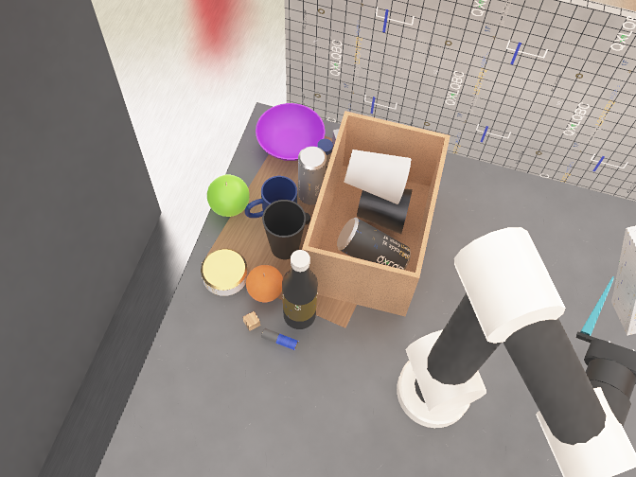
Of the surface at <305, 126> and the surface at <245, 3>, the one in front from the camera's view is the surface at <305, 126>.
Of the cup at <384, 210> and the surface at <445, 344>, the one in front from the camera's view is the surface at <445, 344>.
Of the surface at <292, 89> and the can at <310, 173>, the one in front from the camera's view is the can at <310, 173>.
